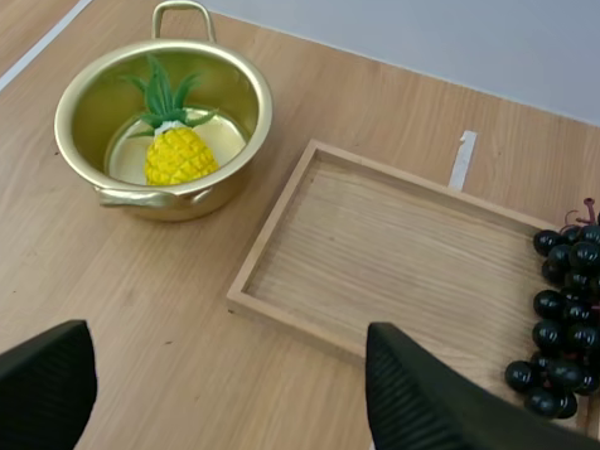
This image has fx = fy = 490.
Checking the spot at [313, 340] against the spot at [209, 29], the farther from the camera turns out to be the spot at [209, 29].
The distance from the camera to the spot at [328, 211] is 41 cm.
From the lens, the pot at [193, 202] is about 35 cm away.
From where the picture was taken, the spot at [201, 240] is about 40 cm away.
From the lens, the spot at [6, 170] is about 42 cm away.
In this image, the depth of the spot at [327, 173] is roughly 42 cm.
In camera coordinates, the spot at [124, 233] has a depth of 40 cm.
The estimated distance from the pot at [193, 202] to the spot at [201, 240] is 6 cm.
